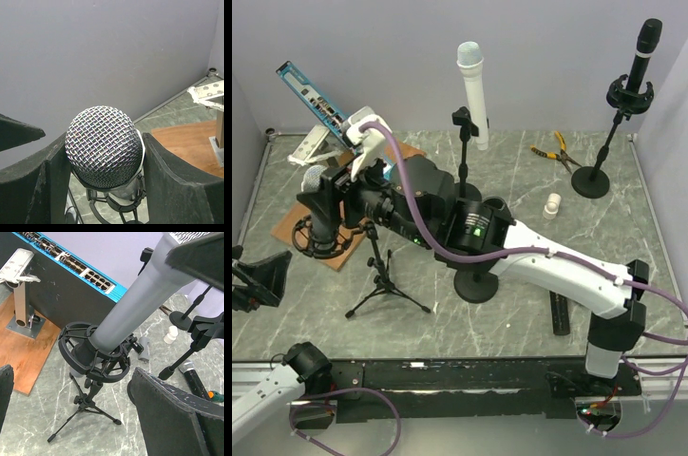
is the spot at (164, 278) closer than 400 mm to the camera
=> Yes.
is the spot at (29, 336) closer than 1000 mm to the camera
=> Yes.
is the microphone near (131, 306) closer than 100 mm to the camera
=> No.
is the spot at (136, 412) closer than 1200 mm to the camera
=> Yes.
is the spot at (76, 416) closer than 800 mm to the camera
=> Yes.
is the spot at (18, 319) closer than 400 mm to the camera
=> No.
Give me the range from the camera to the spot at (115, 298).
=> 399 mm from the camera.
